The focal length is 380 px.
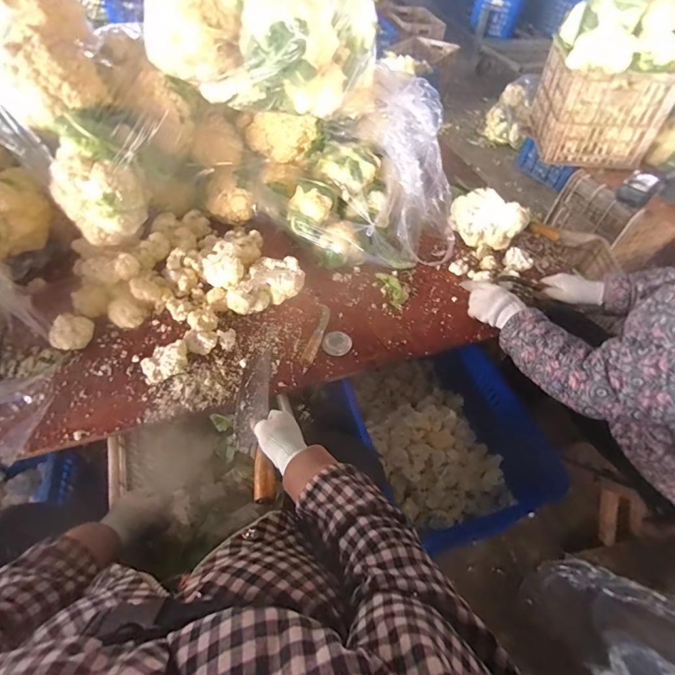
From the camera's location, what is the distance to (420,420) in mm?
907

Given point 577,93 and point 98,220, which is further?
point 577,93

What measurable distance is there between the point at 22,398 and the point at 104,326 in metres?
0.197

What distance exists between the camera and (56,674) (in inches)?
8.42

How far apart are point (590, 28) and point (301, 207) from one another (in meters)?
1.237

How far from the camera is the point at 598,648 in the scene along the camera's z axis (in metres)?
0.800

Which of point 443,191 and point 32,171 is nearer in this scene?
point 32,171

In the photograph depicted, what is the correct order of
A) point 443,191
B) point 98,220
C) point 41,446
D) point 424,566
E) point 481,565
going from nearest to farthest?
point 424,566
point 41,446
point 98,220
point 481,565
point 443,191

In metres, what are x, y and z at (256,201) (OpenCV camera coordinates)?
(-0.214, -0.359, 1.011)

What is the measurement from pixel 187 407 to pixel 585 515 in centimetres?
99.0

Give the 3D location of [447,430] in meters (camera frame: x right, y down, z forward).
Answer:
(0.252, 0.213, 0.879)

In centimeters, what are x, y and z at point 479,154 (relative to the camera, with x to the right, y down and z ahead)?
(89.6, -115.2, 240.8)

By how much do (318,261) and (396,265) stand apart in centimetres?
20.4

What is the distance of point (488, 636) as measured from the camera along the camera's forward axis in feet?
0.989

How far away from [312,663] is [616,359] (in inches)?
24.87

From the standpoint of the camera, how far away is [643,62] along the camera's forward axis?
1.254 m

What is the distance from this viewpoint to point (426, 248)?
1.063 m

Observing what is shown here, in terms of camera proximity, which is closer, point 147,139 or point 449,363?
point 147,139

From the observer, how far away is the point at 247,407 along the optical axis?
2.192 feet

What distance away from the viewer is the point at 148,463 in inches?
32.26

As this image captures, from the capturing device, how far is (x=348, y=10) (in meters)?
0.768

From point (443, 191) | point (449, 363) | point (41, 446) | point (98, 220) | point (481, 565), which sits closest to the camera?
point (41, 446)

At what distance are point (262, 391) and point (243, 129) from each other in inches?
28.20
